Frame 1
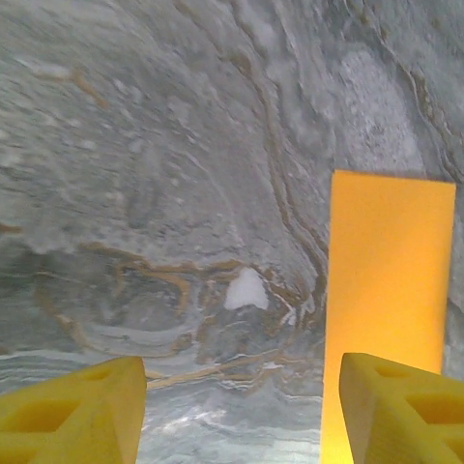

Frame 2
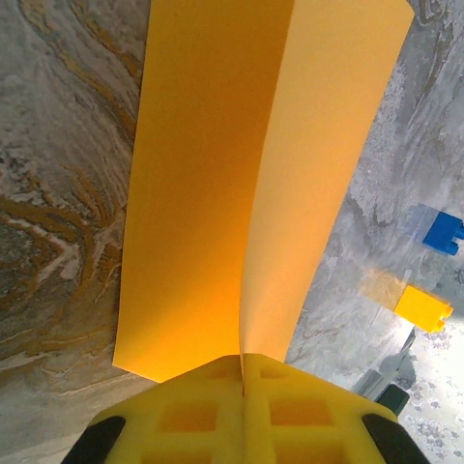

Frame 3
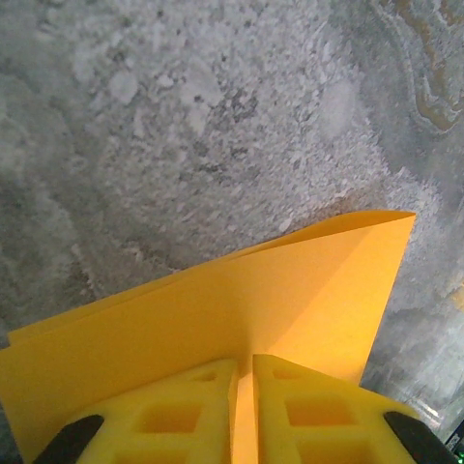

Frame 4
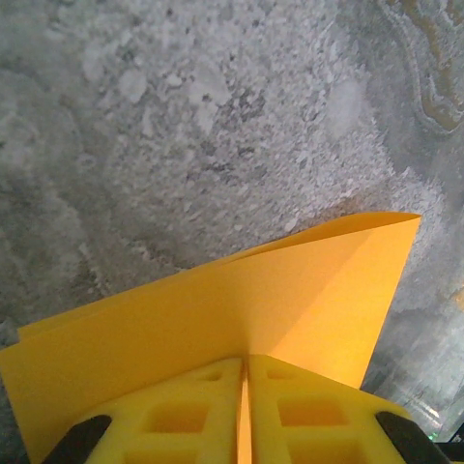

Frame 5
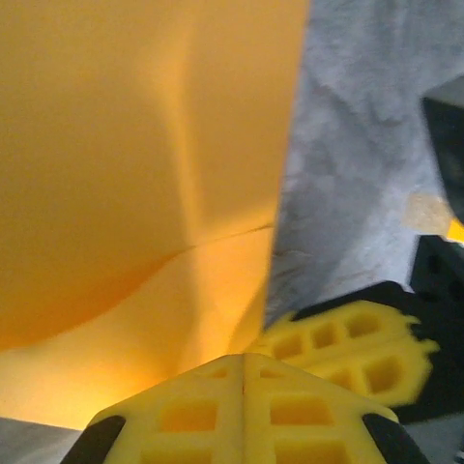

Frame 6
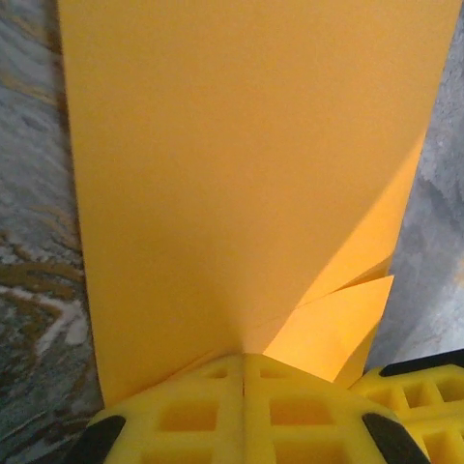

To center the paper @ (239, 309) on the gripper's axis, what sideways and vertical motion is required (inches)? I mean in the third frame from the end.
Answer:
0 inches left / 1 inch up.
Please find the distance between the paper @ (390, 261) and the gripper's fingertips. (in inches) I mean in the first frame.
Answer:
6 inches.
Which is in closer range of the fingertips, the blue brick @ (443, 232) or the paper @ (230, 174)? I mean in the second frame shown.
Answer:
The paper.
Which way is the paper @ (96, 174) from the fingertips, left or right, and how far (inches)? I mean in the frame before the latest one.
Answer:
1 inch left.
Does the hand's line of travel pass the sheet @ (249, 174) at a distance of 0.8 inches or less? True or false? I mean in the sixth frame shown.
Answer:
False.
